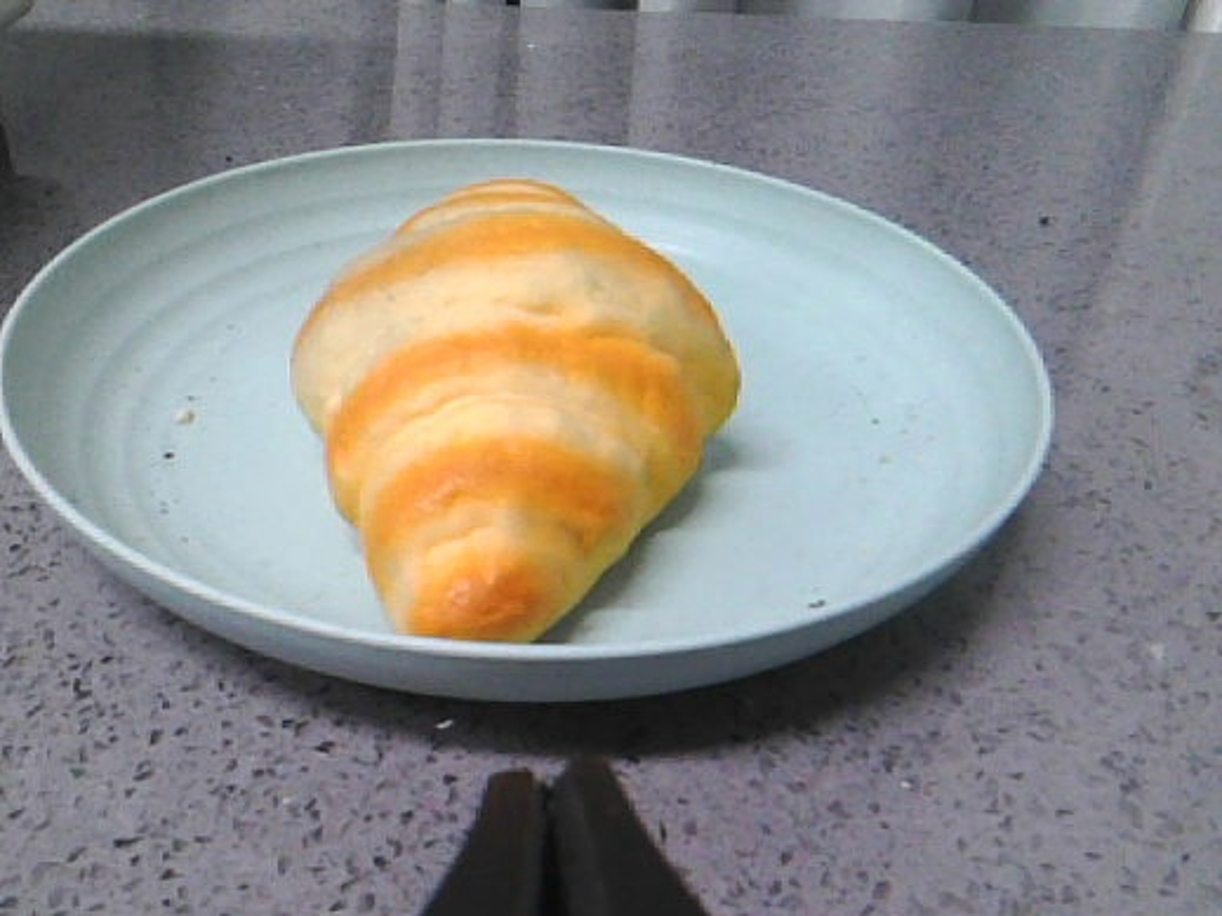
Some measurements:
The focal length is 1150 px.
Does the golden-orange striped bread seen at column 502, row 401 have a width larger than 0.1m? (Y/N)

N.

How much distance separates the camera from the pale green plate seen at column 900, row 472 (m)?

0.239

